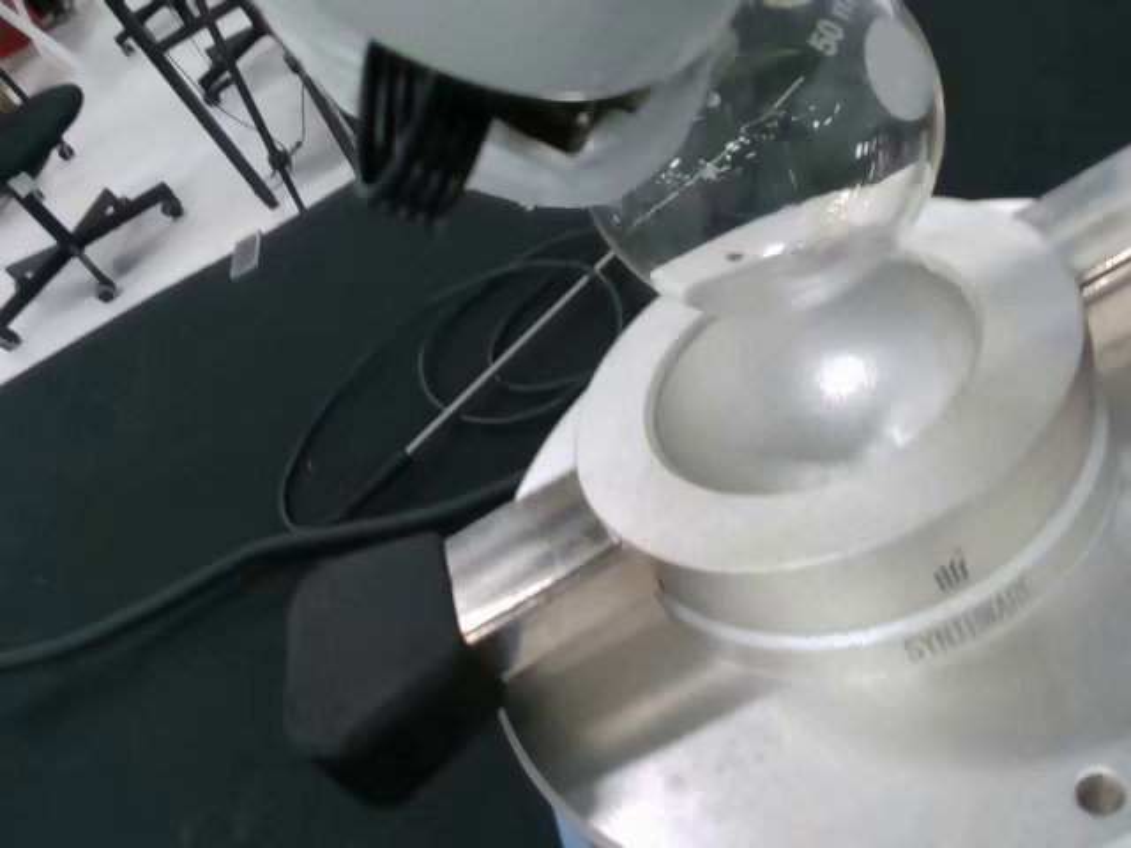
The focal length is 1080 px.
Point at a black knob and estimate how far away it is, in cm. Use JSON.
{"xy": [380, 663], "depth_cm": 16.9}
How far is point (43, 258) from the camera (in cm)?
354.3
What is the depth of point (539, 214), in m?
0.53
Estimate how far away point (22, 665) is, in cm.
46.2
